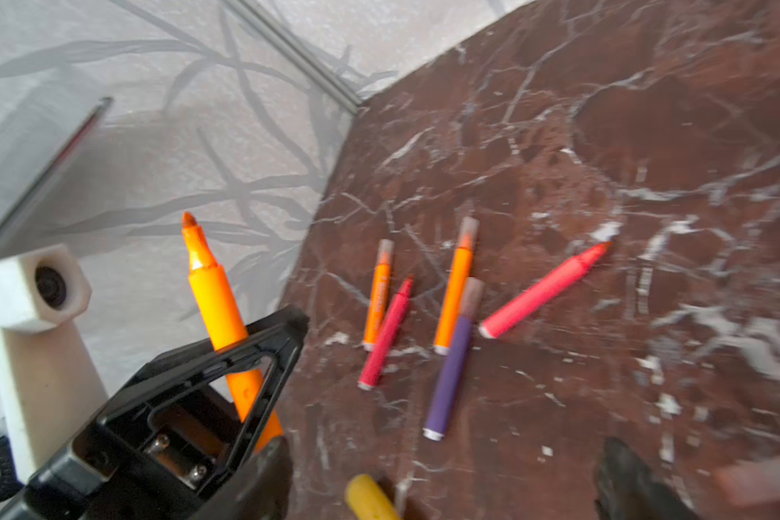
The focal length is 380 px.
Operator: If horizontal pixel positions are counted from the image's right edge, is the smaller orange pen seen at (379, 295)'s value smaller or larger than the gripper's?
Robot: larger
Operator: Wiping the photo from its left edge toward its right edge, which gets reached sooner, the smaller orange pen seen at (379, 295) or the red-pink pen seen at (575, 266)?
Robot: the smaller orange pen
Operator: Does the smaller orange pen seen at (379, 295) fail to be nearer the camera than the red-pink pen seen at (575, 266)?
Robot: yes
Operator: Suppose a pointer is wrongly resting on the purple pen seen at (436, 427) instead of the red-pink pen seen at (575, 266). To fix it, should it slide right or left in the picture?
Robot: right
Operator: To make the smaller orange pen seen at (379, 295) as far from the camera as the red-pink pen seen at (575, 266), which way would the smaller orange pen seen at (379, 295) need to move, toward the camera or away from the camera?
Robot: toward the camera
Operator: A scan reads the image's pixels row by row starting from the top. Which does it reach first, the purple pen seen at (436, 427) or the red-pink pen seen at (575, 266)?
Robot: the red-pink pen
